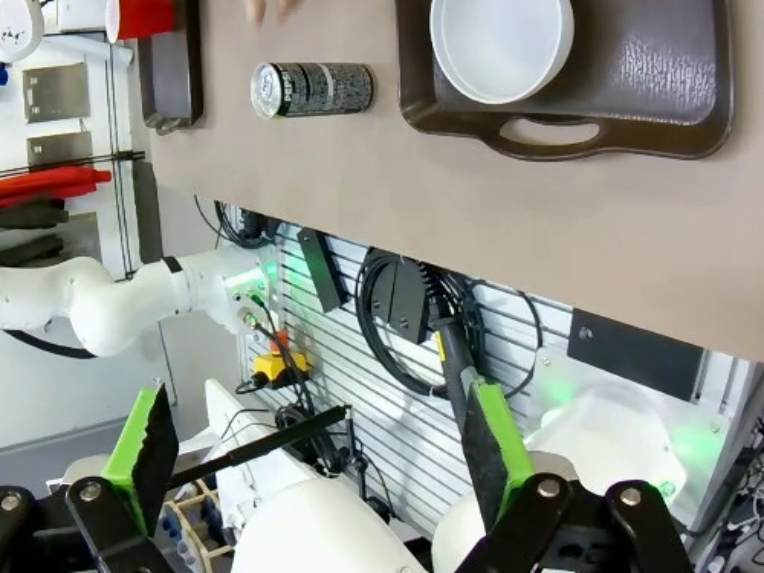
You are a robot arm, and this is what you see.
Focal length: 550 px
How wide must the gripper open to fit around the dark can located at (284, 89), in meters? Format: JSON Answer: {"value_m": 0.049}
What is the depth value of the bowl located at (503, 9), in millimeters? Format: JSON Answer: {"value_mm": 381}
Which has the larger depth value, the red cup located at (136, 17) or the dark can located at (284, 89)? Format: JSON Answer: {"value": "red cup"}
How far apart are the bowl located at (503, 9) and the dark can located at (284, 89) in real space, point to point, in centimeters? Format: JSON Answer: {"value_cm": 19.8}
